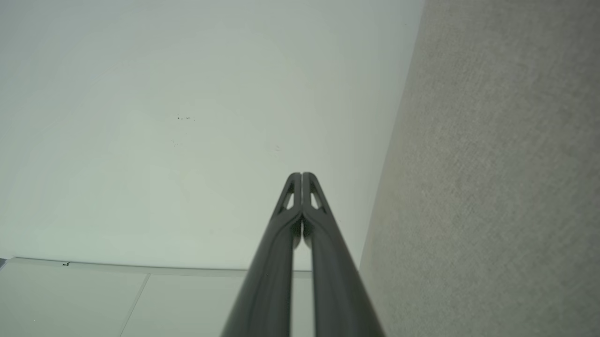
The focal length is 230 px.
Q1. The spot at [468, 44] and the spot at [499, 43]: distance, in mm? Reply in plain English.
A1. Roughly 37 mm.

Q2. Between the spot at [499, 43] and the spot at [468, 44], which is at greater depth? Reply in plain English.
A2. It's the spot at [468, 44].

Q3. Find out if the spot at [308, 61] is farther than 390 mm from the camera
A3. Yes.

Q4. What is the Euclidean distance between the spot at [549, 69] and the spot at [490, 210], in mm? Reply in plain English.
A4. The distance is about 101 mm.

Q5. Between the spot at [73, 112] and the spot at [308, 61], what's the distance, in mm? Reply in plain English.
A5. Close to 672 mm.

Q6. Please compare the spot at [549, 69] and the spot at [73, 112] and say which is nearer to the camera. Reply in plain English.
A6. The spot at [549, 69] is closer to the camera.

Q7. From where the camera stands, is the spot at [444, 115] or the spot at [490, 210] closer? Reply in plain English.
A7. The spot at [490, 210], I think.

